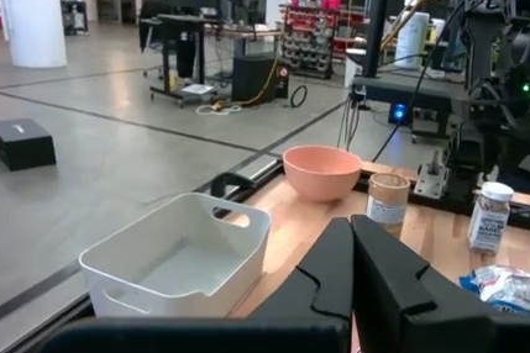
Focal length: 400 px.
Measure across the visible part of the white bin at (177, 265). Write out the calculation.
True size ≈ 19.8 cm
Opposite edges: (80, 255), (263, 255)
Size in pixels = 263 - 80 = 183 px
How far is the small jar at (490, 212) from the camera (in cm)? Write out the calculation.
True size ≈ 11.4 cm
Opposite edges: (481, 252), (498, 182)
Size in pixels = √((498 - 481)² + (252 - 182)²) = 72 px
Distance = focal length × true size / size in pixels = 400 × 11.4 / 72 = 63.3 cm
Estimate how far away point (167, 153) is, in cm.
326.4
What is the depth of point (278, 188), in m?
0.789
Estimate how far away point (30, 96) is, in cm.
435.2
